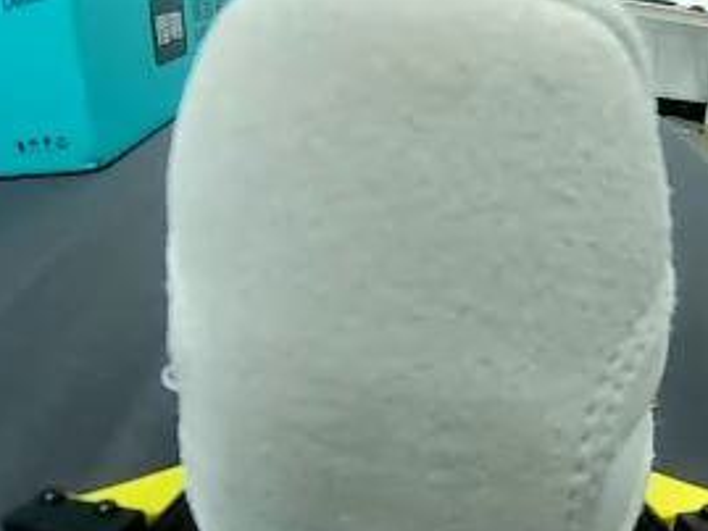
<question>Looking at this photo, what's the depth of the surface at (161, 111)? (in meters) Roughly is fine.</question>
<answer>0.42</answer>
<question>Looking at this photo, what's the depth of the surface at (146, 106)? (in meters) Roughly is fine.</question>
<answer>0.39</answer>
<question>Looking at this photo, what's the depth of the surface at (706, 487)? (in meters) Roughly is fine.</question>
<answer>0.12</answer>
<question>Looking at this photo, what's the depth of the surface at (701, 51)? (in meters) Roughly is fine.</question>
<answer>2.60</answer>
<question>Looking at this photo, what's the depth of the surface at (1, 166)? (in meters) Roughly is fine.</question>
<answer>0.36</answer>
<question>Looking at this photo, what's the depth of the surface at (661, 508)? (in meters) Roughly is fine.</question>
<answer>0.08</answer>
